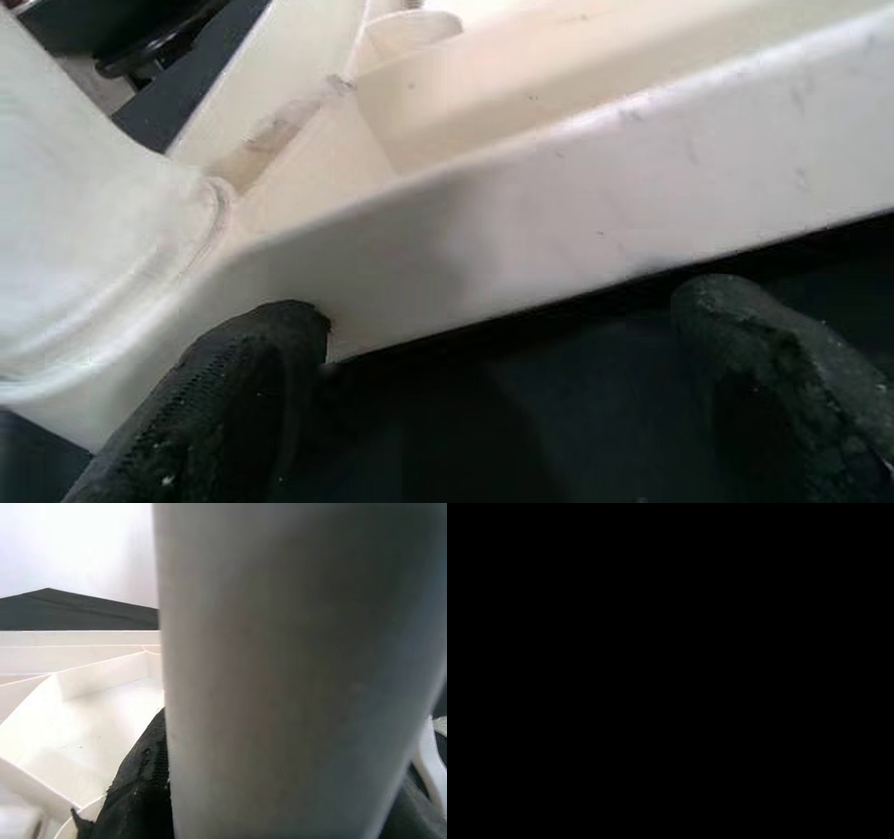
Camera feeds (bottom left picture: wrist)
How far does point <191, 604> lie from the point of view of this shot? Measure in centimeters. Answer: Point <191, 604> sits about 5.3 centimeters away.
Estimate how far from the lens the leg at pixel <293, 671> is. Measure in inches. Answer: 1.9 inches, roughly.
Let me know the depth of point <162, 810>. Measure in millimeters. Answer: The depth is 64 millimeters.
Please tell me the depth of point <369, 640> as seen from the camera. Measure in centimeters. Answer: It's 4.7 centimeters away.
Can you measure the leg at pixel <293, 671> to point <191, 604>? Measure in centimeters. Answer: 2.2 centimeters or so.
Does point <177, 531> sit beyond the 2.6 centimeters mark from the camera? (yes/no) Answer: yes
